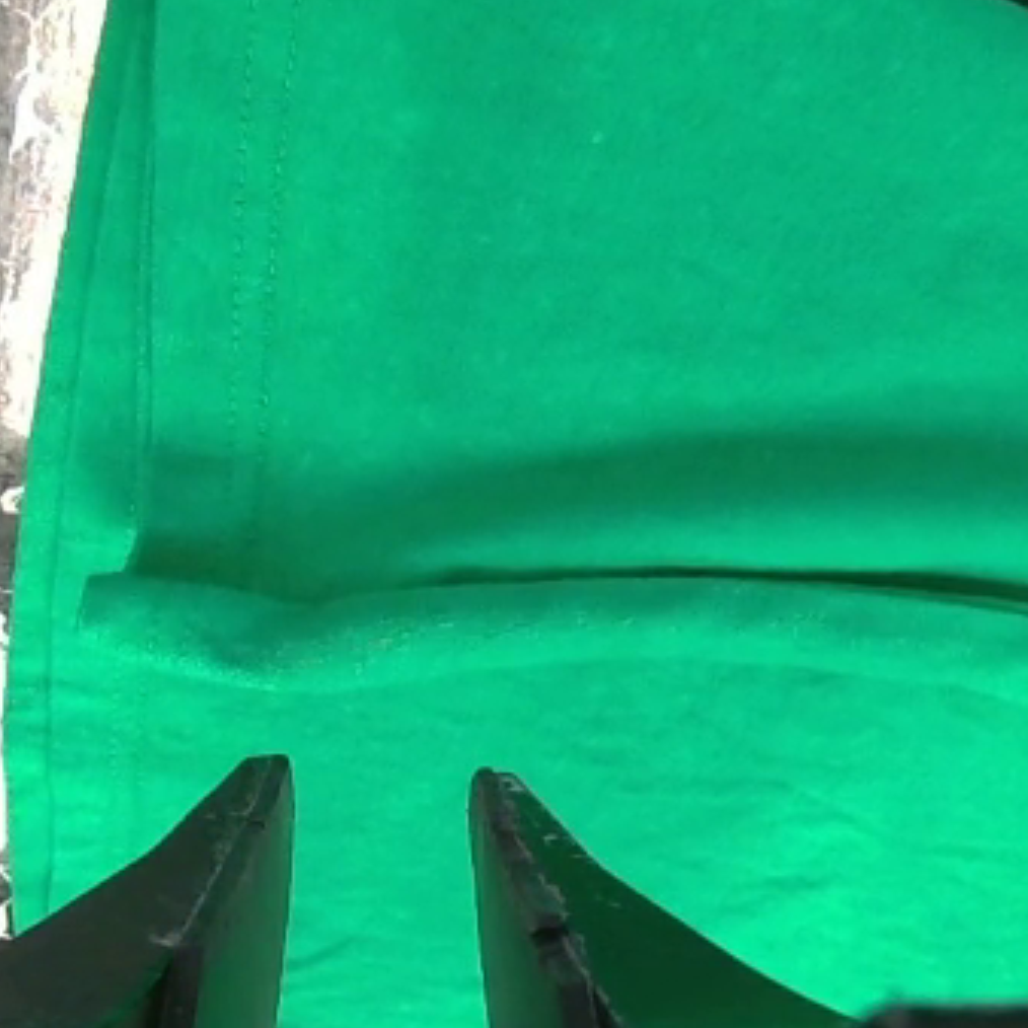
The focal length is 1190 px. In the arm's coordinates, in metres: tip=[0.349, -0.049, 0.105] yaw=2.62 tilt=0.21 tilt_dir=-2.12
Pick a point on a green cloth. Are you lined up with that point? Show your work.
Green cloth: pixel (667, 360)
Going straight down, the gripper lands at: (385, 456)
Error right in the image: about 0.049 m
Error up in the image: about 0.020 m
Image right, in the arm's axes = (cos(yaw), sin(yaw)) = (cos(2.62), sin(2.62)) = (-0.867, 0.498)
Image up, in the arm's axes = (-sin(yaw), cos(yaw)) = (-0.498, -0.867)
Move = error right * image right + error up * image up = 0.049 * (-0.867, 0.498) + 0.020 * (-0.498, -0.867) = (-0.052, 0.007) m
New position = tip + move = (0.349, -0.049) + (-0.052, 0.007) = (0.297, -0.042) m
Length of the move = sqrt((-0.052)^2 + 0.007^2) = 0.052 m
Lined up (within 0.02 m)? 0.052 >= 0.02, so no
